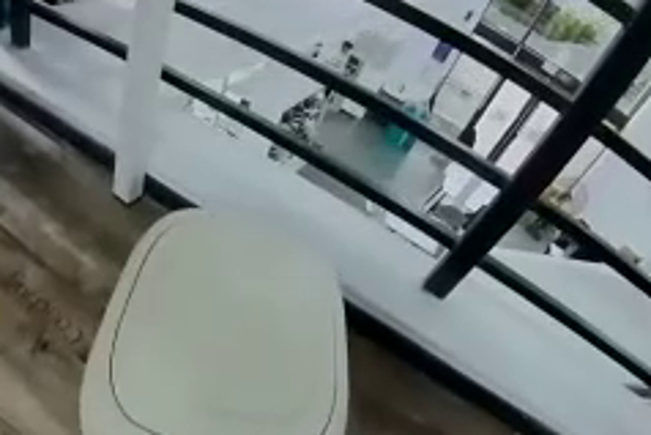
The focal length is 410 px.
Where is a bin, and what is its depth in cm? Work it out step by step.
Position in the image: (217, 337)
Endpoints: (90, 351), (347, 337)
Apparent span = √((347 − 90)² + (351 − 337)²) = 257 px
Physical span ≈ 23.0 cm
Distance from the camera = focal length × physical span ÷ apparent span = 410 × 23.0 ÷ 257 = 36.7 cm
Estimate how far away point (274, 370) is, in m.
0.34
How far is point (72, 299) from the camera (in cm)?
75.4
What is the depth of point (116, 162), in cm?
89.4
